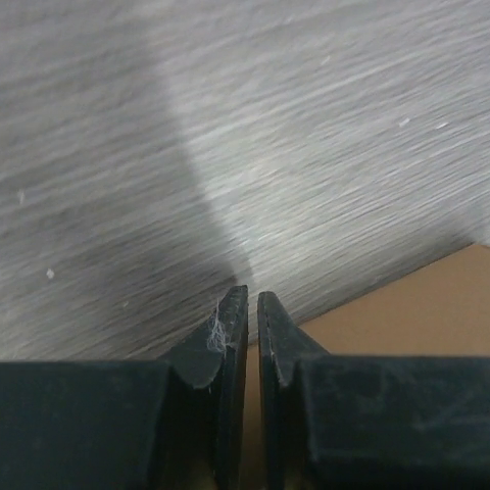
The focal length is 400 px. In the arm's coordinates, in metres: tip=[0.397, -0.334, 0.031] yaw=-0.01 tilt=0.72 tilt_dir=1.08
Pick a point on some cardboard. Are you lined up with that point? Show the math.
Cardboard: pixel (482, 301)
Going straight down, the gripper lands at: (236, 280)
Gap right in the image: about 0.093 m
Gap up in the image: about -0.008 m
Image right, in the arm's axes = (cos(yaw), sin(yaw)) = (cos(-0.01), sin(-0.01)) = (1.000, -0.010)
Image up, in the arm's axes = (-sin(yaw), cos(yaw)) = (0.010, 1.000)
Move = gap right * image right + gap up * image up = 0.093 * (1.000, -0.010) + (-0.008) * (0.010, 1.000) = (0.093, -0.009) m
Goal = tip + move = (0.397, -0.334) + (0.093, -0.009) = (0.490, -0.343) m
Distance to move = sqrt(0.093^2 + (-0.009)^2) = 0.093 m
Lined up (within 0.02 m)? 0.093 >= 0.02, so no
